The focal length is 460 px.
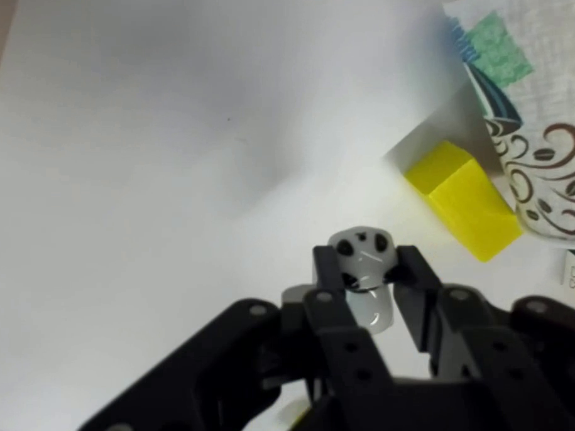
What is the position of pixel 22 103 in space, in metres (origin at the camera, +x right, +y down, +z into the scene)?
(-0.115, -0.049, 0.200)

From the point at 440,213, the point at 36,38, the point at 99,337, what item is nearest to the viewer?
the point at 36,38

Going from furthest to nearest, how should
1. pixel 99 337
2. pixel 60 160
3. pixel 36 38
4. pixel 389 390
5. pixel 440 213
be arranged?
pixel 99 337 → pixel 440 213 → pixel 60 160 → pixel 36 38 → pixel 389 390

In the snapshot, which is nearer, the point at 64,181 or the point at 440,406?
the point at 440,406

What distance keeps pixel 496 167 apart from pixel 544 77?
95 mm

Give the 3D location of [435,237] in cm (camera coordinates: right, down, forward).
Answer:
(8.9, 1.3, 27.6)

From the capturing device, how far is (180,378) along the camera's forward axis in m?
0.095

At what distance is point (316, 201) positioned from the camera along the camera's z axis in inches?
9.84

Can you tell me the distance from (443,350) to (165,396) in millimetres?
70

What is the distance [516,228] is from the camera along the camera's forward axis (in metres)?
0.242

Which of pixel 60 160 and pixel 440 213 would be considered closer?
pixel 60 160

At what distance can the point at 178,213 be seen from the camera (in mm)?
238

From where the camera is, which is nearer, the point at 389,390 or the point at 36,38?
the point at 389,390

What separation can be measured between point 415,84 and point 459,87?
24 mm

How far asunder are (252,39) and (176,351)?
14.9 centimetres

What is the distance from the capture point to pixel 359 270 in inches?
6.21

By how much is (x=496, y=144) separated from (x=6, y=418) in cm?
31.6

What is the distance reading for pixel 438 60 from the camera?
226mm

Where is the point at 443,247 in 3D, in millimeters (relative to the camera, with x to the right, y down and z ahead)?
(95, 19, 281)

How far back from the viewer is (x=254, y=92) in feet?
0.710

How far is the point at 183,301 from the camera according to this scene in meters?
0.264

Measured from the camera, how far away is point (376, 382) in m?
0.087

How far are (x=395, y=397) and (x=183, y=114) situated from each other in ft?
0.555
